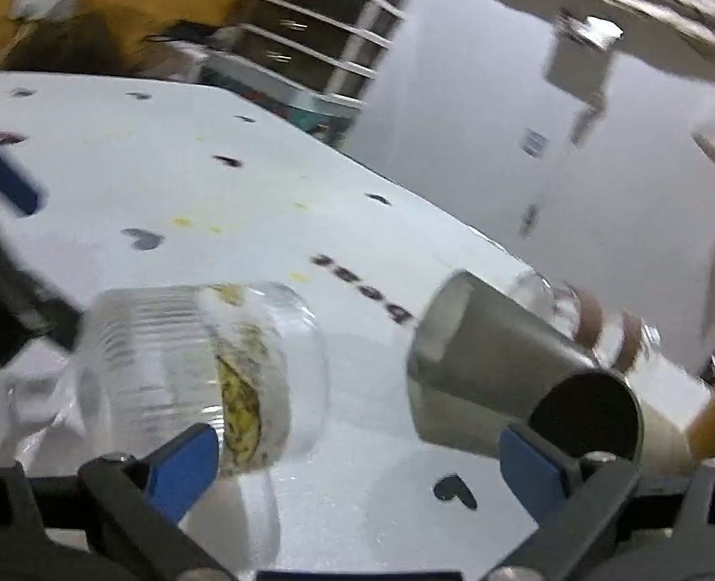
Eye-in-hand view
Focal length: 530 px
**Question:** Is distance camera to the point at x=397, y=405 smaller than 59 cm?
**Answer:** yes

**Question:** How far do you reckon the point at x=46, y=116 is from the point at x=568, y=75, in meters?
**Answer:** 1.110 m

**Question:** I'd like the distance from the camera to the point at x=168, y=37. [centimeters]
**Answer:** 129.0 cm

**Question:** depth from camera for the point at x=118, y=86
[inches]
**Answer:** 25.1 in

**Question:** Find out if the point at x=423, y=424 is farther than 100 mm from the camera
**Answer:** yes

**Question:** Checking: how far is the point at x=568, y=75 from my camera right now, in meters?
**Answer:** 1.120 m

